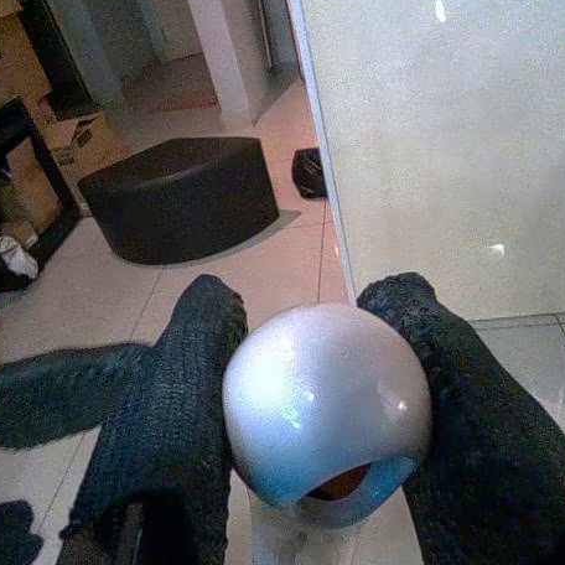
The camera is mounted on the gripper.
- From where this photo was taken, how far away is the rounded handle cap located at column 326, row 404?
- 6.2 centimetres
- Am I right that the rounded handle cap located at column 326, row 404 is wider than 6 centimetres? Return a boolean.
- false
